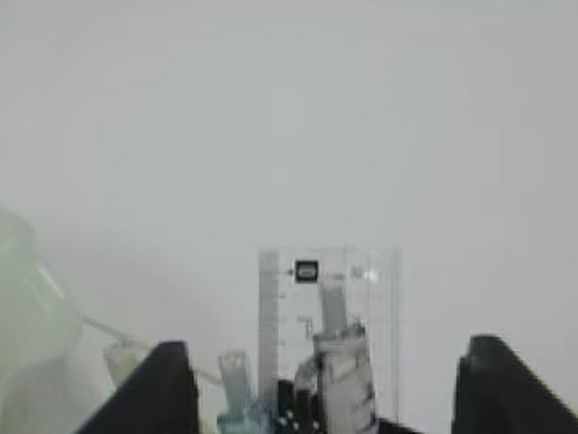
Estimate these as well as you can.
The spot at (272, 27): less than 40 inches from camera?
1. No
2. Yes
2
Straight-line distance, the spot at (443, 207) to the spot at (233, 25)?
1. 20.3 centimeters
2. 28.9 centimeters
2
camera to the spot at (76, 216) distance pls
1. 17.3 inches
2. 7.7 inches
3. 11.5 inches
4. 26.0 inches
1
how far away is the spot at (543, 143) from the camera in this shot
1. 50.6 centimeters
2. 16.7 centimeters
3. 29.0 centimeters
1
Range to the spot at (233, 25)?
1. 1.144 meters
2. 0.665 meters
2
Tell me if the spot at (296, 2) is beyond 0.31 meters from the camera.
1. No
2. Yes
2
